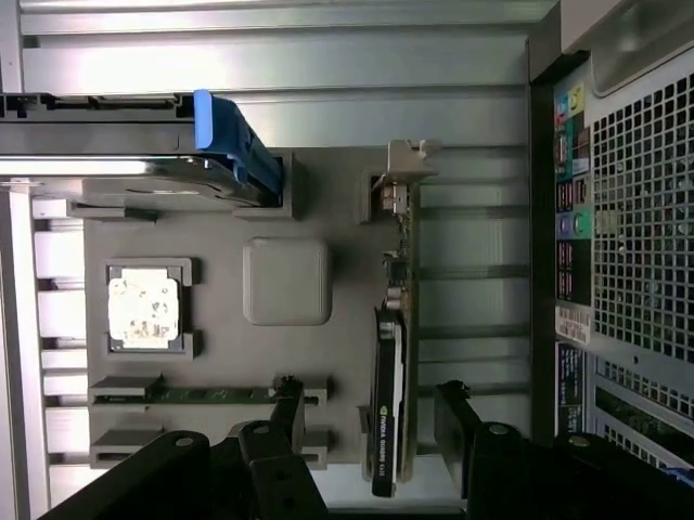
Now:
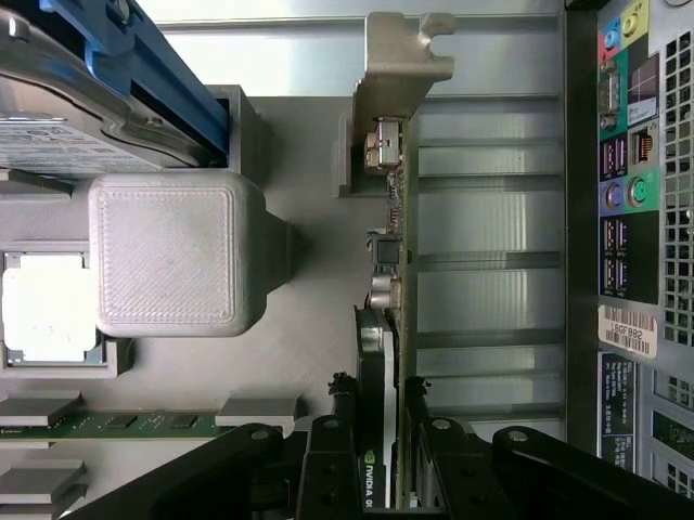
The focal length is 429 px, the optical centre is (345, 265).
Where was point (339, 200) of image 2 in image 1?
[361, 227]
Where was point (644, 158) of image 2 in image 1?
[583, 200]
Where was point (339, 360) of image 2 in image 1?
[361, 344]
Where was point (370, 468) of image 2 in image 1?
[383, 418]
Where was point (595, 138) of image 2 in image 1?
[553, 179]
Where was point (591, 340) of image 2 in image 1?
[550, 333]
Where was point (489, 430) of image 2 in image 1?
[474, 402]
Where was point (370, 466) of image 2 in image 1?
[383, 416]
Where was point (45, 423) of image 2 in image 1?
[142, 393]
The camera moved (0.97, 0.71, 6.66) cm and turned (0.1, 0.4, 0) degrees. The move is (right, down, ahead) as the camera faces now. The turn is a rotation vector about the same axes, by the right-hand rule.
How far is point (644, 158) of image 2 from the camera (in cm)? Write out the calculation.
Same point in image 1: (583, 200)
Lens distortion: small
Corrected for the turn = (583, 200) rotated by (-0.1, -0.4, 0) degrees = (579, 201)
Parallax in x = 579 - 644 = -65 px
Pixels from centre = 579 - 345 = 234 px
Depth = (focal length × move right - pixels from centre × move ahead) / parallax = (429 × 0.97 - 234 × 6.66) / (-65) = (416.13 - 1558.44) / (-65) = -1142.31 / (-65) = 17.6 cm
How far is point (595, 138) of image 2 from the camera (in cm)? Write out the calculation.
Same point in image 1: (553, 179)
Lens distortion: small
Corrected for the turn = (553, 179) rotated by (-0.1, -0.4, 0) degrees = (549, 180)
Parallax in x = 549 - 595 = -46 px
Pixels from centre = 549 - 345 = 204 px
Depth = (focal length × move right - pixels from centre × move ahead) / parallax = (429 × 0.97 - 204 × 6.66) / (-46) = (416.13 - 1358.64) / (-46) = -942.51 / (-46) = 20.5 cm
